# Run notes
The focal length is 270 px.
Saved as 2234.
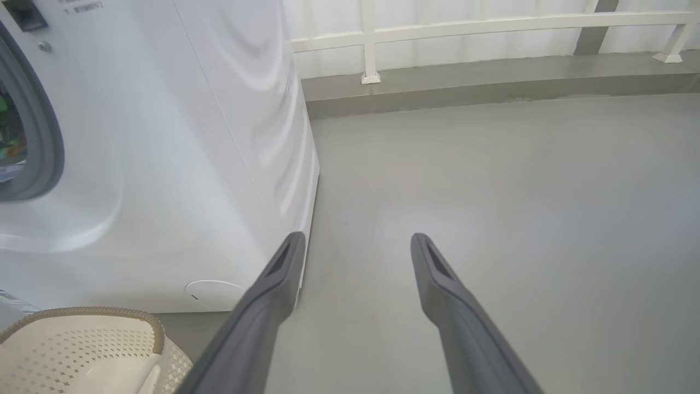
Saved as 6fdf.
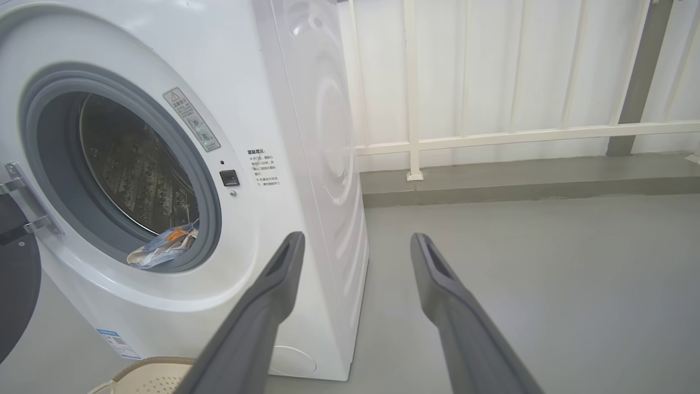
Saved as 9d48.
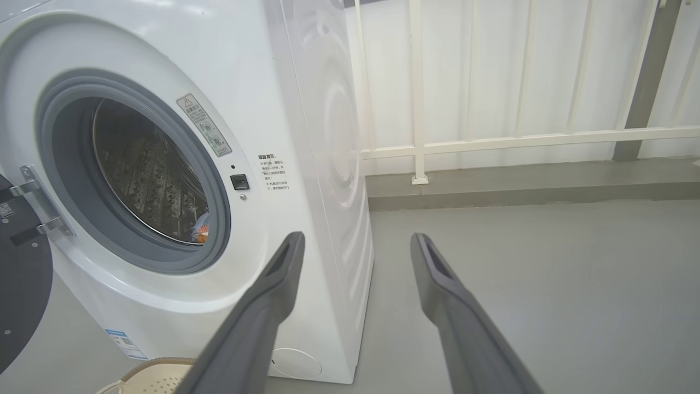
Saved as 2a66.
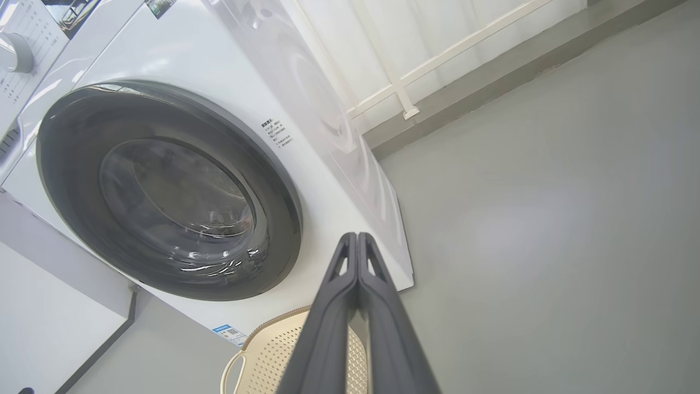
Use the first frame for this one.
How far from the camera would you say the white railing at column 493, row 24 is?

around 0.942 metres

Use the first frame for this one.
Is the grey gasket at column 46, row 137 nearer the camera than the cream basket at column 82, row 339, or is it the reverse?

the grey gasket

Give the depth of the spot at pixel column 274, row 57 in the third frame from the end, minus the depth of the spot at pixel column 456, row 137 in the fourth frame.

-0.795 metres

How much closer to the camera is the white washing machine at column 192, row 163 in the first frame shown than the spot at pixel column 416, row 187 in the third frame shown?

0.979 metres

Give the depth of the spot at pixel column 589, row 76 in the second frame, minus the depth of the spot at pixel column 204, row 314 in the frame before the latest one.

0.492 metres

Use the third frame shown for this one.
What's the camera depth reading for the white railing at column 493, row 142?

around 1.150 metres

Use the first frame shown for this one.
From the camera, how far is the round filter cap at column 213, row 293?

around 0.435 metres

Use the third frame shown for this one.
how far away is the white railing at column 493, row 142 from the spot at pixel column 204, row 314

around 1.220 metres

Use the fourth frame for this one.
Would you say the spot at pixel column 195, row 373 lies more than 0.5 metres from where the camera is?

yes

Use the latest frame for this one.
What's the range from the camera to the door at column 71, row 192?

around 0.478 metres

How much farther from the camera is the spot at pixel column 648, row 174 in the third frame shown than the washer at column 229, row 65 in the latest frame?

0.662 metres

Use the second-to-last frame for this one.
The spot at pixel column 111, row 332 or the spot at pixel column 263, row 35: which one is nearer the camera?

the spot at pixel column 263, row 35

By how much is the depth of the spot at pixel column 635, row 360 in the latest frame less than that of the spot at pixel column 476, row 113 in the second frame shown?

0.782 metres

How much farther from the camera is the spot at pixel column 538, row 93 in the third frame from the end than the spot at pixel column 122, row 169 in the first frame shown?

0.792 metres

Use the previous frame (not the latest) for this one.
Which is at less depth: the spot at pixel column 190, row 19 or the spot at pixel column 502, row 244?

the spot at pixel column 190, row 19

